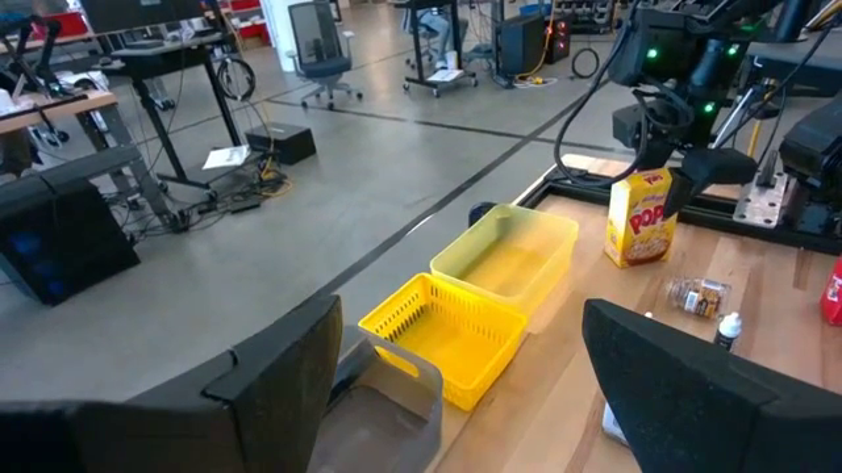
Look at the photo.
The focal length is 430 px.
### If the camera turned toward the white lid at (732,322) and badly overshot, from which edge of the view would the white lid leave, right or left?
left

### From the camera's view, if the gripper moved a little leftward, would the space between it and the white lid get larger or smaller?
larger

